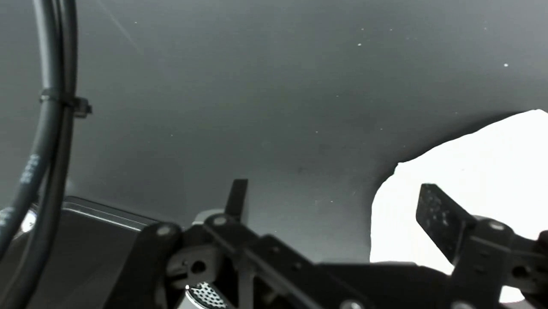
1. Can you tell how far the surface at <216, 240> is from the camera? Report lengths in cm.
Roughly 10.6 cm
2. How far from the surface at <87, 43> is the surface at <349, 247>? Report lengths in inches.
Roughly 15.7 in
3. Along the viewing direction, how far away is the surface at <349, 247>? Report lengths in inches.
Roughly 15.5 in
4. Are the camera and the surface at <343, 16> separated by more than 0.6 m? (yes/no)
No
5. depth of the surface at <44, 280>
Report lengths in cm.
Roughly 39.1 cm
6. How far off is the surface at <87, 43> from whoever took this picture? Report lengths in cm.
Roughly 37.0 cm
